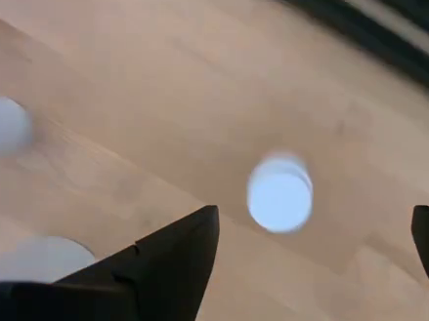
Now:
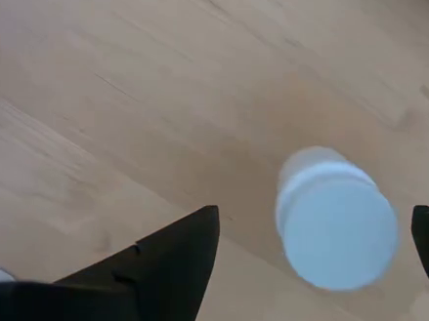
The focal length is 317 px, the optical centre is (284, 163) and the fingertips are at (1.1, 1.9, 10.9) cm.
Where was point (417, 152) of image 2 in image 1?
[349, 151]
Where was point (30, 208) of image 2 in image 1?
[94, 200]
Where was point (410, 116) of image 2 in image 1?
[342, 126]
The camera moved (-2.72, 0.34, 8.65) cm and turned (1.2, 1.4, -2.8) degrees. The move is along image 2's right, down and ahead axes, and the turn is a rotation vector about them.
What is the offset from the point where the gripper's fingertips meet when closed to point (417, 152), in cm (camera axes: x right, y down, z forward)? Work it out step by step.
Match in image 1: (349, 151)
Lens distortion: small
Without the rotation = (349, 151) rotated by (-1.2, -1.4, 2.8) degrees = (341, 161)
Shift in x = 341 − 417 = -76 px
Pixels from centre = 341 − 284 = 57 px
Depth = (focal length × move right − pixels from centre × move ahead) ÷ shift = (317 × (-2.72) − 57 × 8.65) ÷ (-76) = (-862.24 − 493.05) ÷ (-76) = -1355.29 ÷ (-76) = 17.8 cm
Right of the camera = (x − centre x) × depth ÷ focal length = (417 − 284) × 17.8 ÷ 317 = 7.5 cm
Down from the camera = (y − centre y) × depth ÷ focal length = (152 − 163) × 17.8 ÷ 317 = -0.6 cm
Offset = (right, down, depth) − fingertips = (7.5, -0.6, 17.8) − (1.1, 1.9, 10.9) = (6.4, -2.5, 6.9) cm
Is that point where the fingertips would close? no
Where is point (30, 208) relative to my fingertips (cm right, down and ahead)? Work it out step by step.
Match in image 1: (94, 200)
Lens distortion: small
Without the rotation = (94, 200) rotated by (-1.2, -1.4, 2.8) degrees = (81, 198)
Shift in x = 81 − 30 = 51 px
Pixels from centre = 81 − 284 = -203 px
Depth = (focal length × move right − pixels from centre × move ahead) ÷ shift = (317 × (-2.72) − (-203) × 8.65) ÷ 51 = (-862.24 − (-1755.95)) ÷ 51 = 893.71 ÷ 51 = 17.5 cm
Right of the camera ≈ -14.2 cm
Down from the camera ≈ 2.5 cm
Offset = (right, down, depth) − fingertips = (-14.2, 2.5, 17.5) − (1.1, 1.9, 10.9) = (-15.3, 0.6, 6.6) cm
Is that point where the fingertips would close? no
